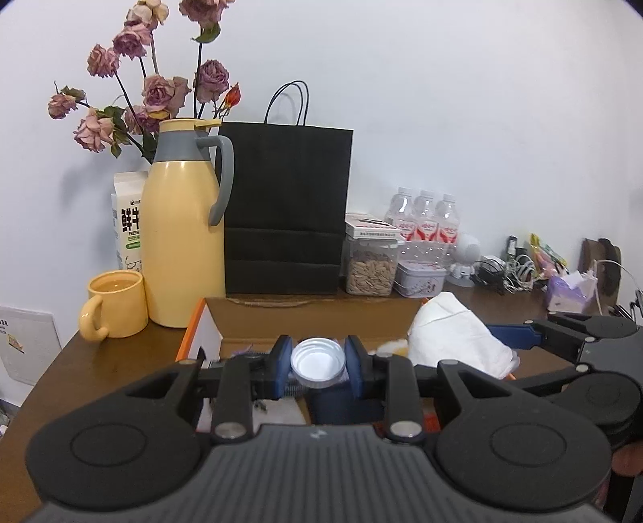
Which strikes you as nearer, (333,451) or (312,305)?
(333,451)

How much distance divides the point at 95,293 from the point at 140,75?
0.509m

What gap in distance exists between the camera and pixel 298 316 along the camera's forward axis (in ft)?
1.350

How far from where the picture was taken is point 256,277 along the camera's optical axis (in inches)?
22.69

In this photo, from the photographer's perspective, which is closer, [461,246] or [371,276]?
[371,276]

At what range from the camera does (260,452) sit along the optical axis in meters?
0.052

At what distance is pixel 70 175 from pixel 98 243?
0.197 metres

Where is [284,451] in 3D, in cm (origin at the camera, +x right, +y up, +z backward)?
(-0.7, -3.7, -5.3)

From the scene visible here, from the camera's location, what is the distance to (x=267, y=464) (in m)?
0.049

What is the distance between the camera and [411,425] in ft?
0.201

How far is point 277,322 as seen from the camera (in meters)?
0.409

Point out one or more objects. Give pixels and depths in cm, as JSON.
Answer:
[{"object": "brown worktop", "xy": [101, 361], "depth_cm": 31.2}, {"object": "tin", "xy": [420, 277], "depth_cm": 61.5}, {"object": "small white bottle cap", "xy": [317, 360], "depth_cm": 14.5}, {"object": "yellow mug", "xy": [114, 303], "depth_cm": 35.3}, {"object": "milk carton", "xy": [128, 219], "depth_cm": 43.4}, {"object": "purple tissue pack", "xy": [568, 293], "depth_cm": 55.1}]

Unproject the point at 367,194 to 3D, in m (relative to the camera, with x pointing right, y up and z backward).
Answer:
(0.110, 0.172, -0.678)

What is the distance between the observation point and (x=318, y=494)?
4.2 centimetres

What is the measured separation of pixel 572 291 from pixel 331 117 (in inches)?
28.33

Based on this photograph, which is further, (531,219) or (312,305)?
(531,219)

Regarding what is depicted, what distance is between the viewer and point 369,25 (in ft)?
1.751

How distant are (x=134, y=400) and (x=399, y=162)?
2.314ft
